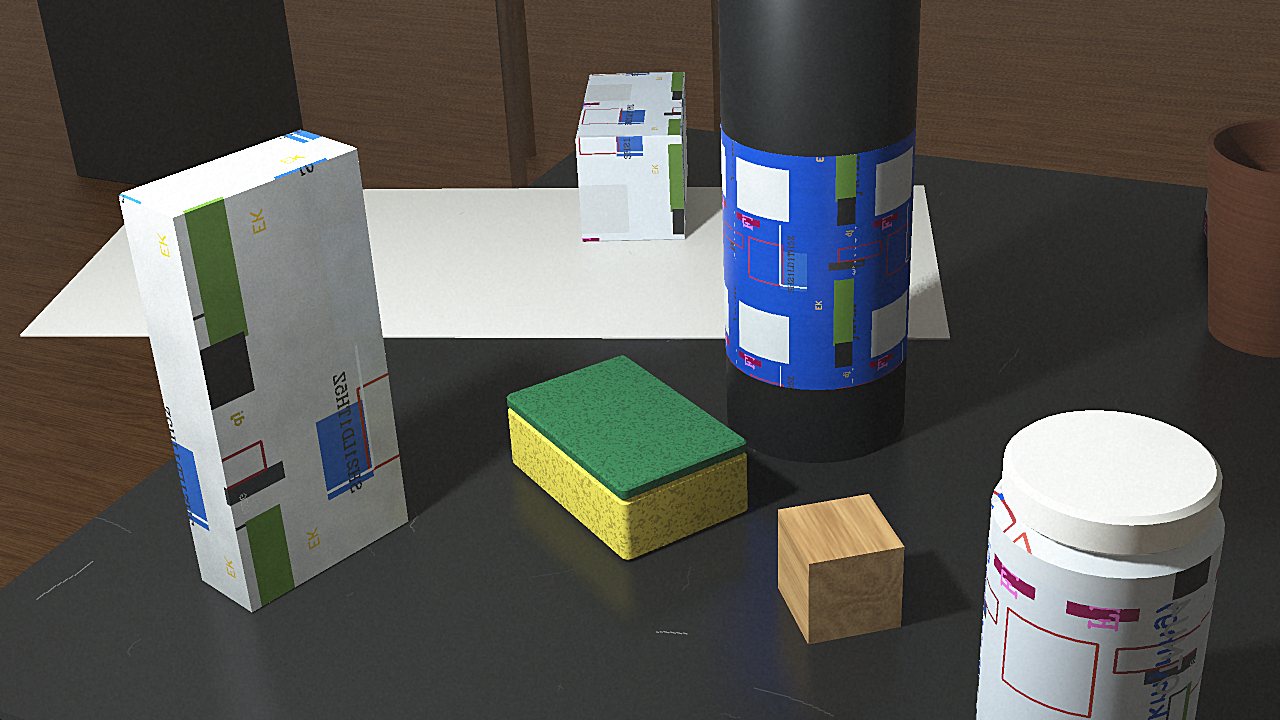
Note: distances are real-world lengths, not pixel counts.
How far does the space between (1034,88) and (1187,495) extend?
2964 mm

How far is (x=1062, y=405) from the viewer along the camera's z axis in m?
0.787

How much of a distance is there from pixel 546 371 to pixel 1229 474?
345 millimetres

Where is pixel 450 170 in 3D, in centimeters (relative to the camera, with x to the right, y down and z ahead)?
(-36.7, -36.7, 305.3)

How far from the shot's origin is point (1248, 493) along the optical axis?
0.711 m

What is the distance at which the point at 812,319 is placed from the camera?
28.11 inches

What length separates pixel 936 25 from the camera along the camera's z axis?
3.744 metres

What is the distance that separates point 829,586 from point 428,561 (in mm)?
183

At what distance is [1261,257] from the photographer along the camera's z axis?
31.18 inches

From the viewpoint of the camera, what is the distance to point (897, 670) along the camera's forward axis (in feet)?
2.018

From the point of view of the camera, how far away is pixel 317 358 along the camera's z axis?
0.651 meters

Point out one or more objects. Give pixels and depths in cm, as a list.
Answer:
- sponge [628, 455]: 69.1 cm
- box [270, 360]: 63.3 cm

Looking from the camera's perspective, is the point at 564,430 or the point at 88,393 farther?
the point at 88,393

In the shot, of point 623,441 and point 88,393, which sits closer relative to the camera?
point 623,441

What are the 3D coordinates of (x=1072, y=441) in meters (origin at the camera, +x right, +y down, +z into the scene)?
(0.145, 0.027, 0.527)

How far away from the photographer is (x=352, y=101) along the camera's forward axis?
344.4cm

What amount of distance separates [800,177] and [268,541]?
10.80 inches

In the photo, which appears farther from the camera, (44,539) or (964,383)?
(44,539)
